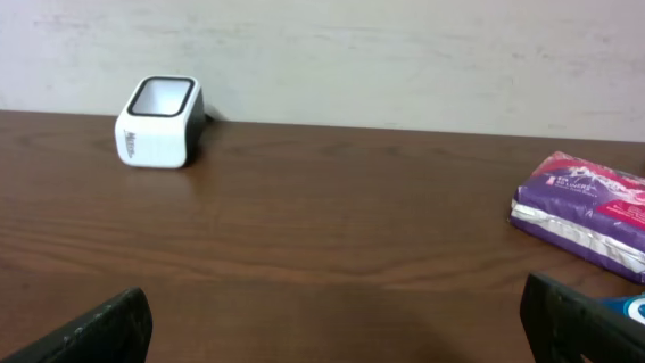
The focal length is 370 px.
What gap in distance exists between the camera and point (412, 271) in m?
0.34

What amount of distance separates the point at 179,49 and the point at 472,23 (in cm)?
42.3

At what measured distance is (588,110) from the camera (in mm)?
573

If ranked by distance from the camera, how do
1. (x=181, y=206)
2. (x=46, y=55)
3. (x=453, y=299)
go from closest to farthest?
(x=453, y=299), (x=181, y=206), (x=46, y=55)

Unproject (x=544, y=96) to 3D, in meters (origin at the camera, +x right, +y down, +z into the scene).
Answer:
(0.344, -0.132, 0.563)

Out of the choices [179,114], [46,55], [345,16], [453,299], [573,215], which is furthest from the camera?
[46,55]

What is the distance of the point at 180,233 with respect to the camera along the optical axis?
370 mm

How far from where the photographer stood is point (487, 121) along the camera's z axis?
1.933ft

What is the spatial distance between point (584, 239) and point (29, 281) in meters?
0.50

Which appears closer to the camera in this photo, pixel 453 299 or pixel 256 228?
pixel 453 299

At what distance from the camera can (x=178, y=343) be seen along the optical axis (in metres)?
0.27

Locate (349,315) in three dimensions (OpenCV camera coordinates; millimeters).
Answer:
(22, 107, 294)

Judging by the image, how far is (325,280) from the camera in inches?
12.81

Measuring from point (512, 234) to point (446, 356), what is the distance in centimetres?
18.1

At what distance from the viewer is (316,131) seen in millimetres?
599

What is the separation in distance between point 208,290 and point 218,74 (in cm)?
36.2

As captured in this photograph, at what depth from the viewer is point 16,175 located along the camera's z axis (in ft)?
1.47

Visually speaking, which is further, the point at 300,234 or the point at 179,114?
the point at 179,114

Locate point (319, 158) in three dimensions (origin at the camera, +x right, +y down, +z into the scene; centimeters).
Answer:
(-0.5, -3.2, 51.8)

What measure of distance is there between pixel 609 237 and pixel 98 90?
0.70 metres

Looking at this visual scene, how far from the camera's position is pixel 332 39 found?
52.6 cm

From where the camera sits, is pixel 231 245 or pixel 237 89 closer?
pixel 231 245

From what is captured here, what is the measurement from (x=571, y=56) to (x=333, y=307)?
509mm
